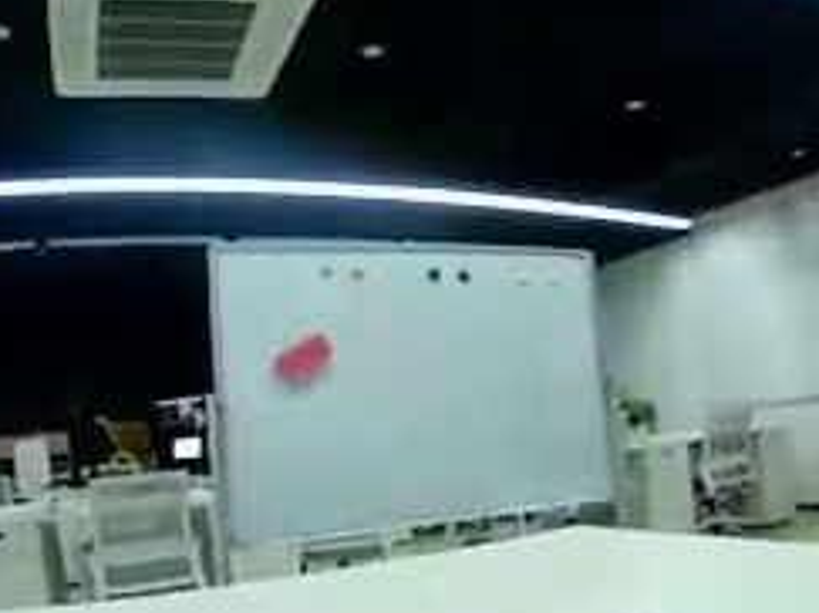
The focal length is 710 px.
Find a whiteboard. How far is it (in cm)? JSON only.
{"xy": [456, 395], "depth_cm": 149.4}
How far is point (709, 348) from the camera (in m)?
5.55
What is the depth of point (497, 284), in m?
1.57
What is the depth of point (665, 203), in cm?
536.6
